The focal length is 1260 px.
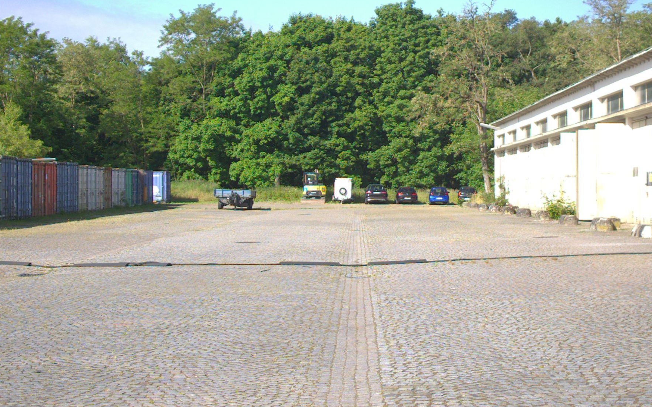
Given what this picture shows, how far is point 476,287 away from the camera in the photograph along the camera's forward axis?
19.7m

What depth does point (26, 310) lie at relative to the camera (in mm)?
16052

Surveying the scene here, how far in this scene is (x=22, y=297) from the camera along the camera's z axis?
18.1m

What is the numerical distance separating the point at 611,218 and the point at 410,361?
3462 centimetres

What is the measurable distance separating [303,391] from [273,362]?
132 cm

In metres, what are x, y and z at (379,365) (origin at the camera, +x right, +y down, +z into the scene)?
(0.48, 1.42, 11.12)

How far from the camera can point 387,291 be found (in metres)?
19.4

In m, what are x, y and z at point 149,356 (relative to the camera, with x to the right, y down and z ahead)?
(-1.59, 1.37, 11.41)

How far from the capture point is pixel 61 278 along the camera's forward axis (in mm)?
22072

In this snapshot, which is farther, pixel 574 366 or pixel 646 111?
pixel 646 111

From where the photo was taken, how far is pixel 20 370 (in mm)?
10593

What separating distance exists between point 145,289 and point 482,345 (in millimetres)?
8022

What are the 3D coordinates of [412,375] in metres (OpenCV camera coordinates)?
(0.72, 1.41, 10.45)

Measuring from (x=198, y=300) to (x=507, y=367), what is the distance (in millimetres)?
7186

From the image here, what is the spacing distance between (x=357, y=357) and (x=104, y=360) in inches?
91.3

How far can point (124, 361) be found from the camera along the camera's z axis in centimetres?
1094

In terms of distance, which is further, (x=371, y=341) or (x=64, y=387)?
(x=371, y=341)

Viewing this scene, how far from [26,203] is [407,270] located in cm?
3214

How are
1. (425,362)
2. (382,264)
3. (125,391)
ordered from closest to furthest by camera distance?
(125,391), (425,362), (382,264)

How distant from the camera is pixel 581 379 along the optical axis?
10065 millimetres

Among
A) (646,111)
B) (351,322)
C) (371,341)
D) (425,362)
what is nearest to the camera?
(425,362)

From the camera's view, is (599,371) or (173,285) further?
(173,285)

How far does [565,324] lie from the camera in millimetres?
13937
